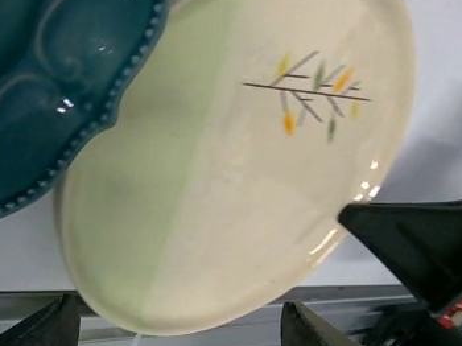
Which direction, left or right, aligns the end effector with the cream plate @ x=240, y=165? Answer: right
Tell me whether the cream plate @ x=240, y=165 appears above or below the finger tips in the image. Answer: above
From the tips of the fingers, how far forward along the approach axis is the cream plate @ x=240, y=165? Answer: 119 mm
